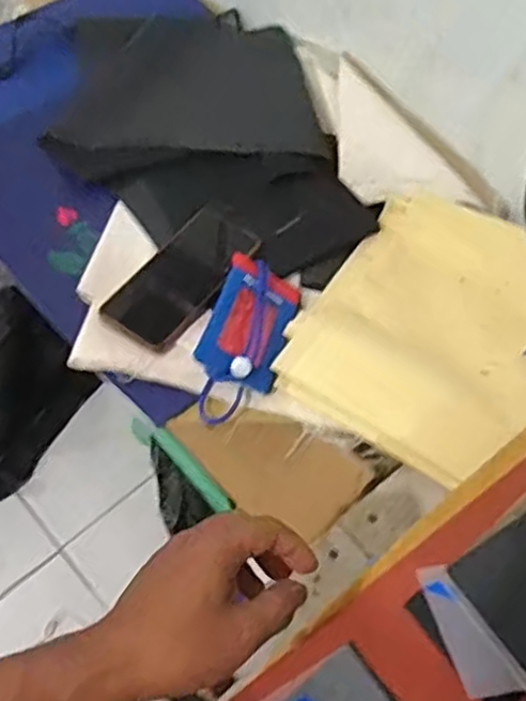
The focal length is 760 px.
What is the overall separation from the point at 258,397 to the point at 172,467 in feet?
2.043

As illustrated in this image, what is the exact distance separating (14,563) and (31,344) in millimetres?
366

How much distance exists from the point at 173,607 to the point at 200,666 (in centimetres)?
3.1

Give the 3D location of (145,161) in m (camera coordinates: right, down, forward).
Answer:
(-0.126, -0.203, 0.832)

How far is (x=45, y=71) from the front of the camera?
911 millimetres

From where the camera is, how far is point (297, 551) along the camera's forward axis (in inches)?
17.49

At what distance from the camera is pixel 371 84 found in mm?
832

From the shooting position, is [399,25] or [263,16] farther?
[263,16]

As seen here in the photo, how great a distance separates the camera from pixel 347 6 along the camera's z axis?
84.1 centimetres

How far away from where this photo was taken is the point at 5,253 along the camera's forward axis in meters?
0.896

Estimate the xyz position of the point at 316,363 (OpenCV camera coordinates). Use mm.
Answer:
(48, 12, 685)

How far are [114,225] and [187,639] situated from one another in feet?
1.691

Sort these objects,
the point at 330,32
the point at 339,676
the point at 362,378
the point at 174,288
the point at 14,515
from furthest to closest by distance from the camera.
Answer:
the point at 14,515 > the point at 330,32 > the point at 174,288 > the point at 362,378 > the point at 339,676

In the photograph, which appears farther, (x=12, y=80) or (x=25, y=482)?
(x=25, y=482)

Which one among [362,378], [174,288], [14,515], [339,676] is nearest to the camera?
[339,676]

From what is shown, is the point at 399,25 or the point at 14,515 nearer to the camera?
the point at 399,25

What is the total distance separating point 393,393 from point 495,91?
1.012ft

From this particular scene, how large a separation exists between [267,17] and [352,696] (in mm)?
772

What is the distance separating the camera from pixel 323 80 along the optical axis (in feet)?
2.858

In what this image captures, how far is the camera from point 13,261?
90.8 centimetres

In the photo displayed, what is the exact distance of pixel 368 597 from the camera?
0.508m

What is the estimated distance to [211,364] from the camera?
67.6 centimetres

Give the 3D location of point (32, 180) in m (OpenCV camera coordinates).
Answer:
(-0.267, -0.196, 0.889)
